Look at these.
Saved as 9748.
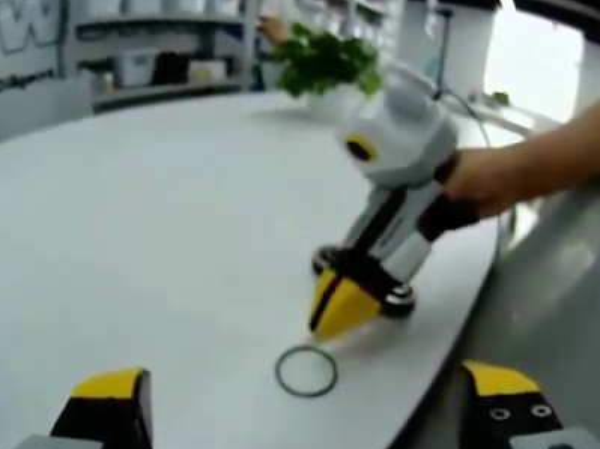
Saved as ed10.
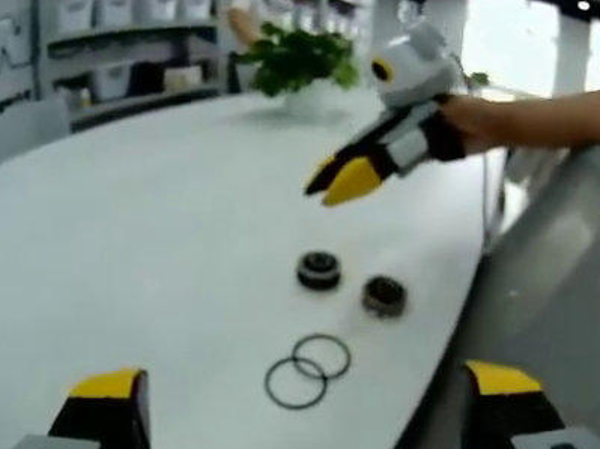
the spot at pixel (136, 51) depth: 2.17 metres
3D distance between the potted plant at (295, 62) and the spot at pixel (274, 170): 0.45 metres
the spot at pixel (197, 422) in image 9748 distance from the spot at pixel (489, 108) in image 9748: 4.25 metres
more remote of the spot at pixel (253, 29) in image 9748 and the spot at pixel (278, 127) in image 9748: the spot at pixel (253, 29) in image 9748
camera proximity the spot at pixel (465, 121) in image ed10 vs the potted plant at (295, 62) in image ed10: the spot at pixel (465, 121) in image ed10
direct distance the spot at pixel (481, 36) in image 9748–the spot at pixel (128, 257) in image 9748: 5.40 metres
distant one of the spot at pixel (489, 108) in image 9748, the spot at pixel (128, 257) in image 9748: the spot at pixel (489, 108) in image 9748
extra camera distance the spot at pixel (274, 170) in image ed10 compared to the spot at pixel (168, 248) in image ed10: 0.21 metres
